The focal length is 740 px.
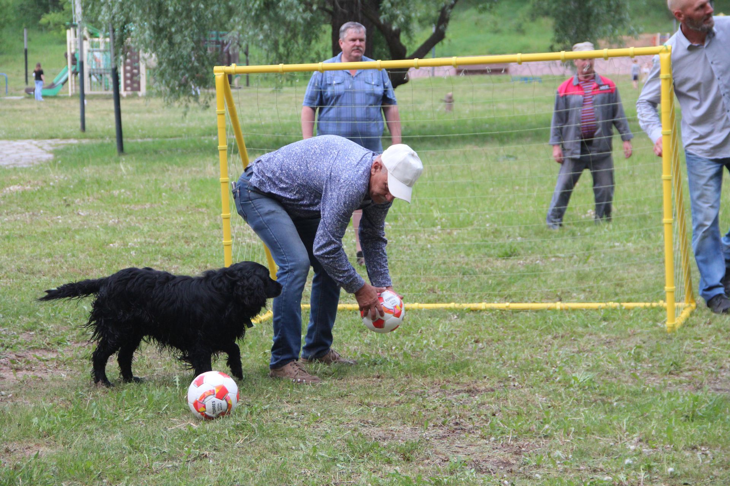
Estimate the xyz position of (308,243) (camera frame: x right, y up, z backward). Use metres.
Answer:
(-0.35, 0.00, -4.64)

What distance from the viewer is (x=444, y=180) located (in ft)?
33.6

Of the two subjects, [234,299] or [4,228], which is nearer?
[234,299]

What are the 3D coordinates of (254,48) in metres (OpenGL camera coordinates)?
(-2.29, 4.05, -15.30)

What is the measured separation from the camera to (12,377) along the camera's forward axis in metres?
4.62

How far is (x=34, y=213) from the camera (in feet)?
30.3

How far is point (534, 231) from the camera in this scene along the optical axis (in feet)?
27.2

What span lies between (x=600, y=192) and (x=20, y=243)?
21.3 feet

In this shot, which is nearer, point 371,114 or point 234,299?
point 234,299

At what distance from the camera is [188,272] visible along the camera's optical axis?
680 cm

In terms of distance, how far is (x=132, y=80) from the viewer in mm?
34156

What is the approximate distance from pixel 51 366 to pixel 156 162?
8.96 metres

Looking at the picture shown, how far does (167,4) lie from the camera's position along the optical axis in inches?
524

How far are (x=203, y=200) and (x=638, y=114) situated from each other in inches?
243

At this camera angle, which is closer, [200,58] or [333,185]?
[333,185]

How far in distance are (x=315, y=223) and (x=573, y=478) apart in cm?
214

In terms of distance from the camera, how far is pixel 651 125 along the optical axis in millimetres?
5461

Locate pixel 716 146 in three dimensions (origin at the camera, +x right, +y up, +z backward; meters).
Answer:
(2.55, 0.70, -5.36)

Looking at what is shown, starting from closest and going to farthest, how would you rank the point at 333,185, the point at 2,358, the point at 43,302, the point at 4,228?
the point at 333,185
the point at 2,358
the point at 43,302
the point at 4,228

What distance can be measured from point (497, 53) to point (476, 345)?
149ft

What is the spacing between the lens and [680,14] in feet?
16.8

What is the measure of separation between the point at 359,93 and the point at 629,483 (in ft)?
13.3

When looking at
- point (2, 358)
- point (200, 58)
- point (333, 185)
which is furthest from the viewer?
point (200, 58)
